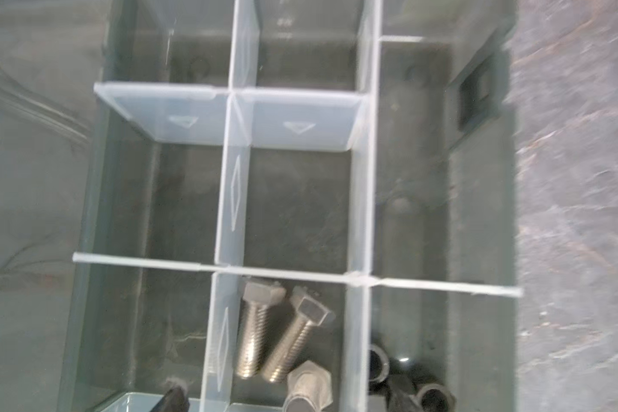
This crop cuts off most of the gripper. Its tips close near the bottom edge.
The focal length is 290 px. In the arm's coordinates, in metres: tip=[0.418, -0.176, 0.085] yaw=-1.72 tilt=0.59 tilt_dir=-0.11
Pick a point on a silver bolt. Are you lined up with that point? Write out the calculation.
Silver bolt: pixel (314, 313)
Where the gripper would land: (288, 354)
Offset right in the picture ≈ 0.014 m
Offset up in the picture ≈ 0.021 m
Picture right, in the arm's axes = (cos(yaw), sin(yaw)) = (cos(-1.72), sin(-1.72)) = (-0.149, -0.989)
Picture up, in the arm's axes = (-sin(yaw), cos(yaw)) = (0.989, -0.149)
Move = offset right * picture right + offset up * picture up = 0.014 * (-0.149, -0.989) + 0.021 * (0.989, -0.149) = (0.019, -0.017) m
Goal = tip + move = (0.418, -0.176) + (0.019, -0.017) = (0.437, -0.193) m
Length of the move = sqrt(0.019^2 + (-0.017)^2) = 0.025 m
Lined up (within 0.02 m)? 0.025 >= 0.02, so no
